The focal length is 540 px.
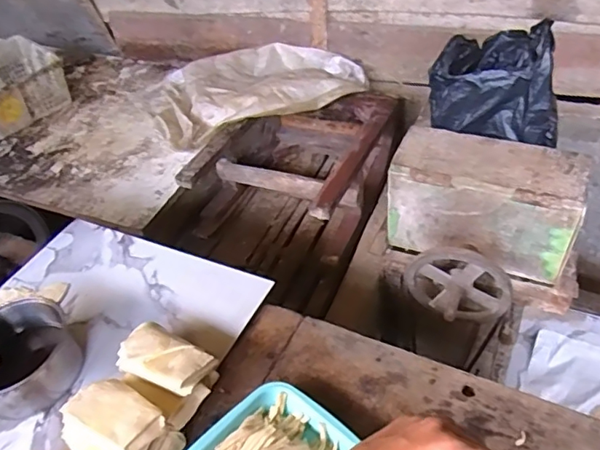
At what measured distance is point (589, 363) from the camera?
162.9cm

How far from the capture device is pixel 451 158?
3.362 feet

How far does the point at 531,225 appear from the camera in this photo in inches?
39.32

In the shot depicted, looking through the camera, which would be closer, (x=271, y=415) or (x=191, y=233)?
(x=271, y=415)

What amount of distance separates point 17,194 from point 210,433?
3.859ft

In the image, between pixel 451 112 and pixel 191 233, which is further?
pixel 191 233

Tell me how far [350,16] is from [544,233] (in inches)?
40.93

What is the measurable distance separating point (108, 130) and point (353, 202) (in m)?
0.89

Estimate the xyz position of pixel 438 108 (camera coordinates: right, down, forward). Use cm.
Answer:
(28.3, -23.7, 109.7)

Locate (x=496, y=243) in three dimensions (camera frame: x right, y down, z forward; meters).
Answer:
(0.388, 0.037, 1.062)

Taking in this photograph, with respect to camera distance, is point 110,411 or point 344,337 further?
point 344,337

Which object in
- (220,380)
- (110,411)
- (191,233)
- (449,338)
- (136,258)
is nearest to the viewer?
(110,411)

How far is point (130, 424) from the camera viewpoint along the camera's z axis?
0.70 m

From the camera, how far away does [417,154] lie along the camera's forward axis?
3.424 feet

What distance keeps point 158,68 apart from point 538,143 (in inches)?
57.79

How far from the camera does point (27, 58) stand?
202.7cm

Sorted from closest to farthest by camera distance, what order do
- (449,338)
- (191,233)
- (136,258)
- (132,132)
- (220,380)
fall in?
(220,380)
(136,258)
(449,338)
(191,233)
(132,132)

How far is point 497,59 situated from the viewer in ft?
3.71

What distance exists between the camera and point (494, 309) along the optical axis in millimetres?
1050

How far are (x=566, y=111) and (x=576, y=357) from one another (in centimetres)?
74.8

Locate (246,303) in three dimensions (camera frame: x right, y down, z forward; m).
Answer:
(-0.089, 0.130, 0.901)

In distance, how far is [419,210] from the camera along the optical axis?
1094 mm

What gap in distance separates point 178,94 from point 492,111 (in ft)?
3.48
